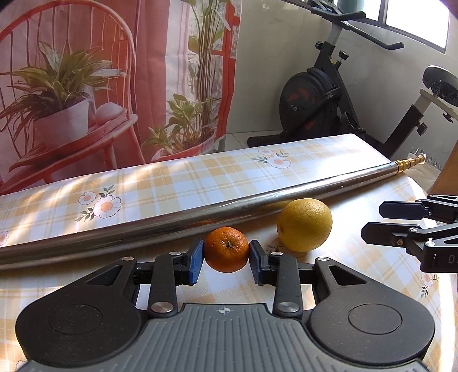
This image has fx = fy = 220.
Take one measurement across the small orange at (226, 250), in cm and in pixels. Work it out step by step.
Real span ≈ 3.0 cm
Endpoints: (226, 227), (226, 272)
Span in pixels = 272 − 227 = 45 px
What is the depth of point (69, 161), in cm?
40.1
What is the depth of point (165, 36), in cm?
45.6
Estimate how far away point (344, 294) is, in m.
0.061
